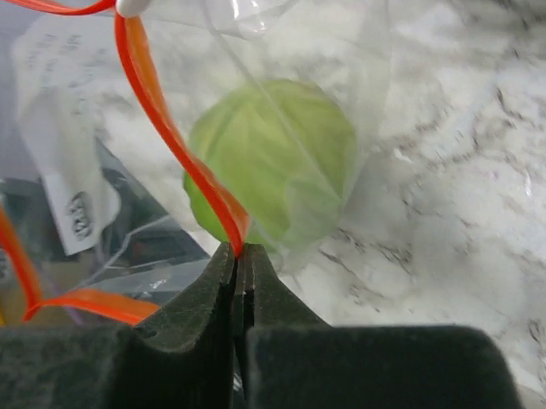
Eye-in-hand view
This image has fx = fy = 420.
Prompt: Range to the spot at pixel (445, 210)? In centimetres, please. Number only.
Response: 29.9

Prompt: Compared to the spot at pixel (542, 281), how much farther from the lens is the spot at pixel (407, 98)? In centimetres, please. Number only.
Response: 6.8

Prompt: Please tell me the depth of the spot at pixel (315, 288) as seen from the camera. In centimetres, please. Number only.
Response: 34.9

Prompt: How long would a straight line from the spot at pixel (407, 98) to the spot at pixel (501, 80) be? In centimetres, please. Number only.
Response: 6.5

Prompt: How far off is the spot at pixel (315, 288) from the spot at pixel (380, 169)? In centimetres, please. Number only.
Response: 11.0

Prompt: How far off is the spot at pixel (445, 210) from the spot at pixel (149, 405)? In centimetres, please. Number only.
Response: 29.4

